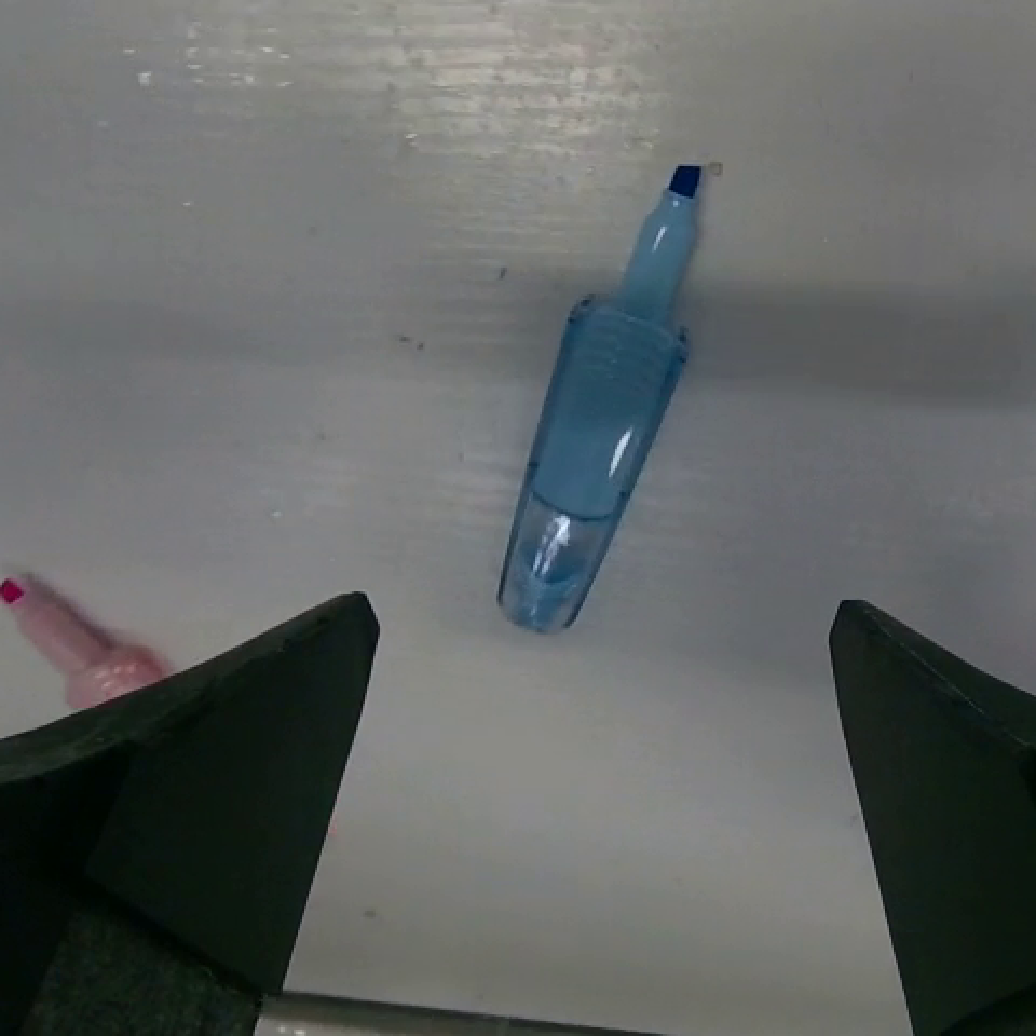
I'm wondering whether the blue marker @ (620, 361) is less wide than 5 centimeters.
yes
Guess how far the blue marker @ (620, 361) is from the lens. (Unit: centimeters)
Roughly 17.9 centimeters from the viewpoint.
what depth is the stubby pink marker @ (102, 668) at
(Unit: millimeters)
About 232 millimeters from the camera.
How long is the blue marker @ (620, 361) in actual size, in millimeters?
Roughly 112 millimeters.
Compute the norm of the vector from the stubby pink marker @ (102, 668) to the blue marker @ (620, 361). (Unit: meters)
0.171 meters or so.
